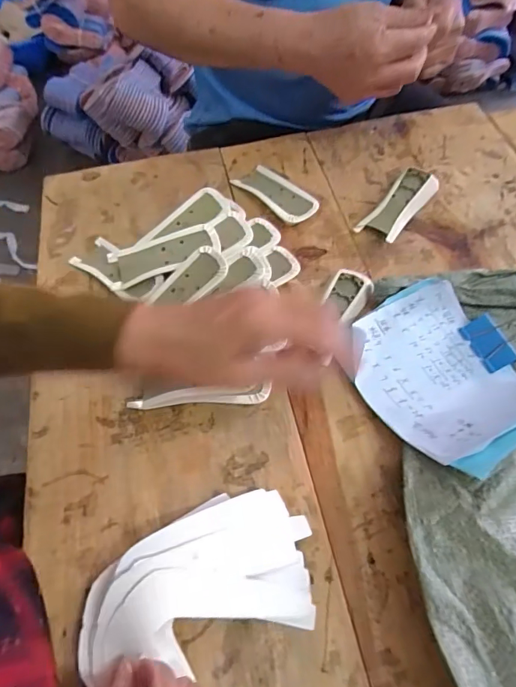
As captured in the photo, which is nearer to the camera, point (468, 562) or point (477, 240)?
point (468, 562)

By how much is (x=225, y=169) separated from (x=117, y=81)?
119.6 centimetres

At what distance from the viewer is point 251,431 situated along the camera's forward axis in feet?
1.244

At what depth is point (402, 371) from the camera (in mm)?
392

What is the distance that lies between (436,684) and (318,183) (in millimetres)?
502

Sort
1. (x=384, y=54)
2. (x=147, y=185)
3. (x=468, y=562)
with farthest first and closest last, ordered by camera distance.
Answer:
(x=147, y=185), (x=384, y=54), (x=468, y=562)

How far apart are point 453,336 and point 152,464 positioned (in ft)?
0.992

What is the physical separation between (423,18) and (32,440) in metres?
0.575

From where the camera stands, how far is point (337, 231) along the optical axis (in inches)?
19.56

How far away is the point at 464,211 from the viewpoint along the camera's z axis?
50.5 cm

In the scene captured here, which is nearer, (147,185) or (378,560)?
(378,560)

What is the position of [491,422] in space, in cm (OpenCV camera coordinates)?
(18.6, 6.3, 34.0)

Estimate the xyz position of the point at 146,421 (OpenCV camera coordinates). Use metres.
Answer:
(-0.101, 0.071, 0.384)

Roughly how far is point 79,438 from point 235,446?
0.457ft

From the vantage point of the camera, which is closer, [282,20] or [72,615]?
[72,615]

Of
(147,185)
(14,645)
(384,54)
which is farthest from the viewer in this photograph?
(147,185)

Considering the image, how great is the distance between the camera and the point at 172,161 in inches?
22.34

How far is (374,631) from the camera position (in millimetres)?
302

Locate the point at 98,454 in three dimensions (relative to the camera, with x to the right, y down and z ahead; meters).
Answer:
(-0.140, 0.097, 0.372)

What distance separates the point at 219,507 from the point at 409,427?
0.550ft

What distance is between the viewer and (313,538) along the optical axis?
33.4cm

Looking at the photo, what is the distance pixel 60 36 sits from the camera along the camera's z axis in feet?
5.959

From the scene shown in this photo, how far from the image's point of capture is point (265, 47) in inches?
18.78
